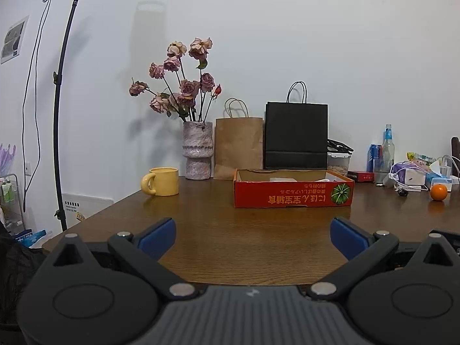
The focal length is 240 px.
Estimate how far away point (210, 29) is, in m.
1.03
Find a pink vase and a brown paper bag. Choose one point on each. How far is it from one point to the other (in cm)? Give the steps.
Pink vase: pixel (198, 144), depth ≈ 96.0 cm
Brown paper bag: pixel (238, 135), depth ≈ 102.0 cm
Offset across the image ≈ 16.2 cm
Depth offset = 102.0 − 96.0 = 6.0 cm
Total distance = √(offset across the image² + depth offset²) = √(16.2² + 6.0²) = 17.3 cm
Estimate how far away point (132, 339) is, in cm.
3.7
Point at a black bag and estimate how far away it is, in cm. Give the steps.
Position in the image: (295, 135)
Opposite edges: (265, 125), (327, 125)
Size in pixels = 327 − 265 = 62 px
Real size ≈ 25.5 cm
Depth = focal length × real size / size in pixels = 240 × 25.5 / 62 = 98.7 cm
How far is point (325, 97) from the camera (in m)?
1.05
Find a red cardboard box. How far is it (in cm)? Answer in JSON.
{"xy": [254, 189], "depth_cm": 61.2}
